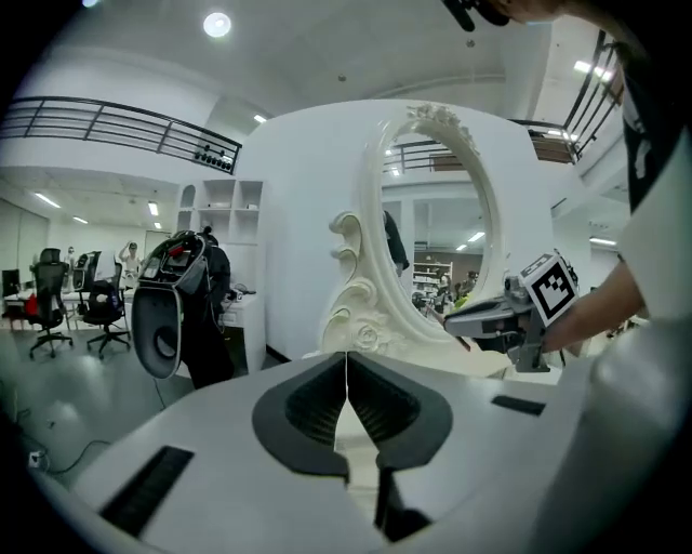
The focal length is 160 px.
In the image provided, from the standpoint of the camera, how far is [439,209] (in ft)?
8.397

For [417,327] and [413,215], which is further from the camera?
[413,215]

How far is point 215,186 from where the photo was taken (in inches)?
50.75

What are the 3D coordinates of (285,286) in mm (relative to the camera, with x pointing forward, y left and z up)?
(1511, 559, -111)

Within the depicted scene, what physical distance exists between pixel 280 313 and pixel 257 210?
103.5 centimetres

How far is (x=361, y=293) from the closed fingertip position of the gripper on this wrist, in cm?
20.0

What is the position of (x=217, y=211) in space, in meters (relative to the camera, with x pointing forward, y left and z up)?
(1.308, 1.238, 0.618)

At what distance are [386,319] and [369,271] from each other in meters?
0.111

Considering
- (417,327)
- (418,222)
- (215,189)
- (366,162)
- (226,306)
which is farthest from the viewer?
(418,222)

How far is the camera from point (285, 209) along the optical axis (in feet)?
5.014

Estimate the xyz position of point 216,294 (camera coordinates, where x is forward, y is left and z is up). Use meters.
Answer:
(0.800, 0.735, -0.117)

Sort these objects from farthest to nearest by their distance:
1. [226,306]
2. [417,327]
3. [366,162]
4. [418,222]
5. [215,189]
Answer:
1. [418,222]
2. [215,189]
3. [226,306]
4. [417,327]
5. [366,162]

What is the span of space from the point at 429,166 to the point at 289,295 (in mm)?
3294

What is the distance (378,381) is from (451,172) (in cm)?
353.5

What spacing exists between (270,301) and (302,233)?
31.01 inches

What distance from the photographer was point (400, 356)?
0.347 m

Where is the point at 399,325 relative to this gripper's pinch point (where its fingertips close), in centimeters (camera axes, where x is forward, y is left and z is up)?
(22.1, -11.0, -5.5)

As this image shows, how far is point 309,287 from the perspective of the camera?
54.20 inches

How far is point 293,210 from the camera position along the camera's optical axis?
1.478 metres

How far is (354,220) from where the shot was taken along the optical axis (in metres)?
0.288

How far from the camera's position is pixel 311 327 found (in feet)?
4.537

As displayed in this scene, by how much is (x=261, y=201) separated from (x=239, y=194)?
258 mm

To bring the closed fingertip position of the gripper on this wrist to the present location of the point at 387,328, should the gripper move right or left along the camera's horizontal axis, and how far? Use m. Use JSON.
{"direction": "right", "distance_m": 0.085}

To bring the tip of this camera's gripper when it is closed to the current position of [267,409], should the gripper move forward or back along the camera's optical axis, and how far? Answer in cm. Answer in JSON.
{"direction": "back", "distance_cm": 6.1}

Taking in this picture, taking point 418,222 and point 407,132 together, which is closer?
point 407,132

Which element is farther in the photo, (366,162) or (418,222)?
(418,222)

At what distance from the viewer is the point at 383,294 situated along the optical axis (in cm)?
31.3
